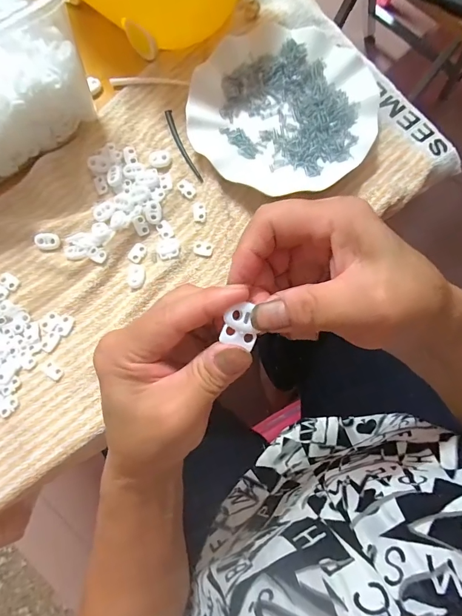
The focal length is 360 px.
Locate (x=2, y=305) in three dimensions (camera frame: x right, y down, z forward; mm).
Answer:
(-215, -3, 342)

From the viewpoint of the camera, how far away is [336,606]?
7.41 inches

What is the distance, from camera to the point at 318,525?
23.6 cm

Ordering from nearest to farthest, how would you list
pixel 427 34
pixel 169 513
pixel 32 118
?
pixel 169 513 → pixel 32 118 → pixel 427 34

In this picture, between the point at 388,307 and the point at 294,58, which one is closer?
the point at 388,307

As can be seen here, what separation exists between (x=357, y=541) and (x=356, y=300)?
15.1 cm

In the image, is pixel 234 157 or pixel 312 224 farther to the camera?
pixel 234 157

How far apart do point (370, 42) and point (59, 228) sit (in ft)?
3.508

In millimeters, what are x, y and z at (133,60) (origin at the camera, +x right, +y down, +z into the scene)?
(-108, -272, 402)

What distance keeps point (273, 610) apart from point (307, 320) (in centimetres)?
15.8

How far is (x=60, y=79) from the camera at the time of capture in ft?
0.996

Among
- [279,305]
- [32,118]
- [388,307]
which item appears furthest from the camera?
[32,118]

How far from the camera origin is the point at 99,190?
1.195ft

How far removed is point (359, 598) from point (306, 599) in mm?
28

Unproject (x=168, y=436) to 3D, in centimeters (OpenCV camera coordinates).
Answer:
(-3.1, 6.3, 17.9)

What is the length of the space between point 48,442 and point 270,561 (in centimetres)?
21.1

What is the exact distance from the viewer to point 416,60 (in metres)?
0.960

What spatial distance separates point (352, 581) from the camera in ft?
0.642

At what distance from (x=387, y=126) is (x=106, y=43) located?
32.2 cm

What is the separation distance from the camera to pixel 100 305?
1.133ft

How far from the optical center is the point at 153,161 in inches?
14.48

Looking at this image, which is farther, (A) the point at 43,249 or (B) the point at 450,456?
(A) the point at 43,249

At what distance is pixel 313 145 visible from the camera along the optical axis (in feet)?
1.203
